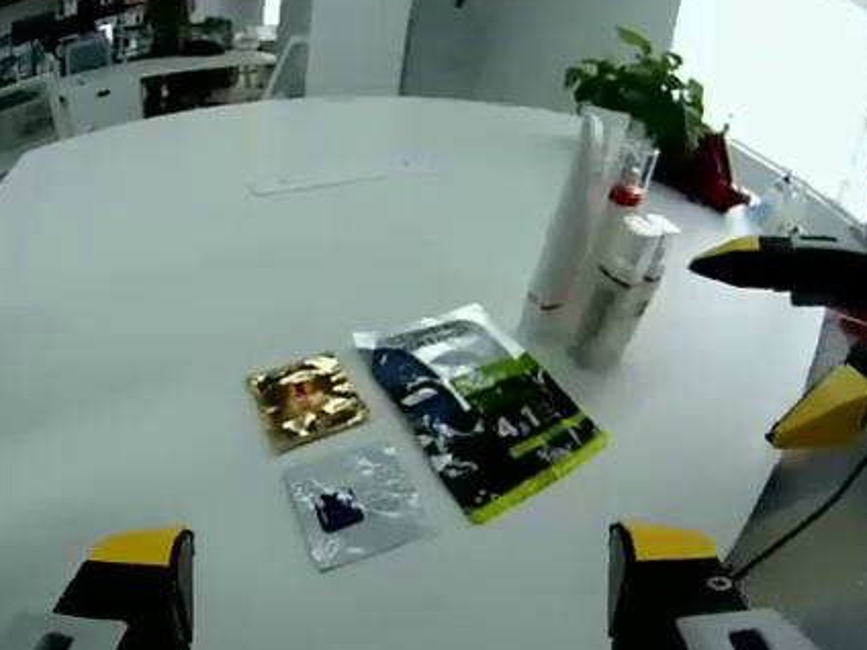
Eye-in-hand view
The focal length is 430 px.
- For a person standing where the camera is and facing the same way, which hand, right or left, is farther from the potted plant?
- Left
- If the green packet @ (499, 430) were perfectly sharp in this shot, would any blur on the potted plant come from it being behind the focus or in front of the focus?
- Behind the focus
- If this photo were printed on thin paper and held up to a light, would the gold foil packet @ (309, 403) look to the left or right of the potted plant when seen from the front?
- Left
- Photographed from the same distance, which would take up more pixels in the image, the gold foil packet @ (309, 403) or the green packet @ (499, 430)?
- The green packet
